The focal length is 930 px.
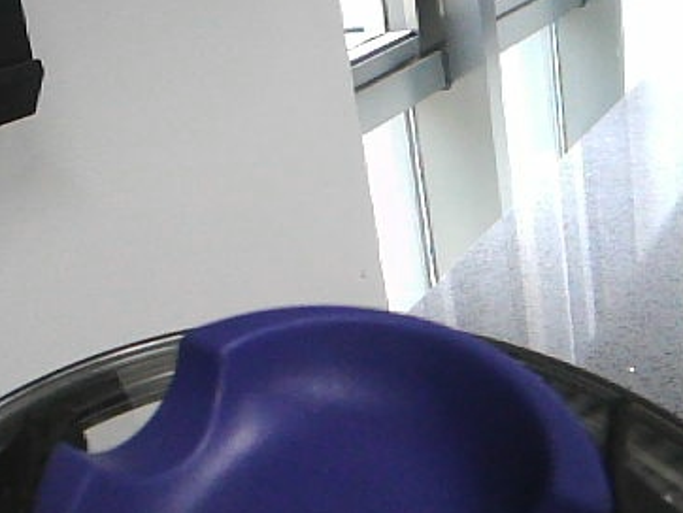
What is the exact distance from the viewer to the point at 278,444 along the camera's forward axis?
101 mm

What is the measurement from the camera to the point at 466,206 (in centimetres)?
173.4

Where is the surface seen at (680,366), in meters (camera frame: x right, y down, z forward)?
(0.255, 0.083, 0.717)

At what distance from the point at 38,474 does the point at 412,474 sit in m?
0.038

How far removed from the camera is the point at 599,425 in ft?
0.600

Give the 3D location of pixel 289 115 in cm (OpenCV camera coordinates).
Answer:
(-3.9, -10.5, 68.6)

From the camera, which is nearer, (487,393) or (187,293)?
(487,393)

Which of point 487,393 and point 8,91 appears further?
point 8,91

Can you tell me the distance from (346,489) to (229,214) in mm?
545

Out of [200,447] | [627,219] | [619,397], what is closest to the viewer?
[200,447]

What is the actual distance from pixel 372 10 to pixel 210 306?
1.082 metres

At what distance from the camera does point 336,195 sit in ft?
2.472

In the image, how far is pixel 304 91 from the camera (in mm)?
698

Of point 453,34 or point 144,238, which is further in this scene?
point 453,34

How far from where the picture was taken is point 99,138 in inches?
20.85

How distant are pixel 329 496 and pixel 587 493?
0.085 ft

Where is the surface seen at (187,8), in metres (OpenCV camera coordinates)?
(-0.097, -0.156, 0.578)

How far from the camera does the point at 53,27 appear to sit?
0.492m

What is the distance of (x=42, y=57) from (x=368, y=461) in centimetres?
43.9

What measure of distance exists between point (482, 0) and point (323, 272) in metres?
0.986

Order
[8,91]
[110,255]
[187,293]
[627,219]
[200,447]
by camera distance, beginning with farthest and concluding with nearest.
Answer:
[627,219], [187,293], [110,255], [8,91], [200,447]

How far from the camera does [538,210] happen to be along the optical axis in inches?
41.90

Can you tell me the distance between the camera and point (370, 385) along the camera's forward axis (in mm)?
106
